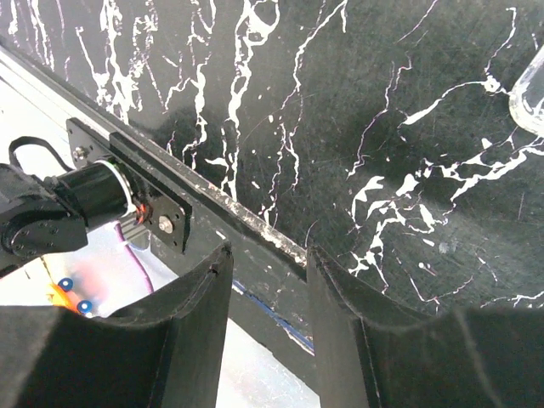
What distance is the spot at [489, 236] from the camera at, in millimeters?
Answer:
166 mm
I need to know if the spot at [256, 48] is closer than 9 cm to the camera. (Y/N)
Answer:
N
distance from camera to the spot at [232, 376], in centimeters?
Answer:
42.1 cm
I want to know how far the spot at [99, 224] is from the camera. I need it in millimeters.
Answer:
329 mm
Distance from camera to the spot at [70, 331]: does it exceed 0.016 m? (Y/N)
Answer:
Y
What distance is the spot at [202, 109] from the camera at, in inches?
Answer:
9.7 in
